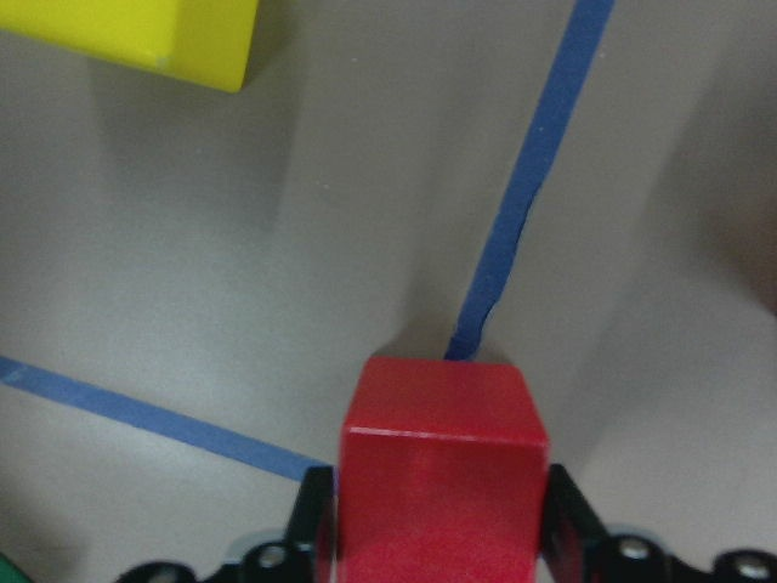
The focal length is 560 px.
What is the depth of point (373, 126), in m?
0.163
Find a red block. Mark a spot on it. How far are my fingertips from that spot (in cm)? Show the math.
Where the fingertips would meet: at (432, 494), depth ~ 16.0 cm
Red block: at (443, 448), depth ~ 12.9 cm
Ahead = object depth - fingertip depth = 12.9 - 16.0 = -3.1 cm
Right of the fingertips ~ 0.0 cm
Down from the fingertips ~ -2.2 cm
Total distance = sqrt(ahead**2 + right**2 + down**2) = sqrt((-3.1)**2 + 0.0**2 + (-2.2)**2) = 3.8 cm
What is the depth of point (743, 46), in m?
0.152
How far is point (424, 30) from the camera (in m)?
0.157
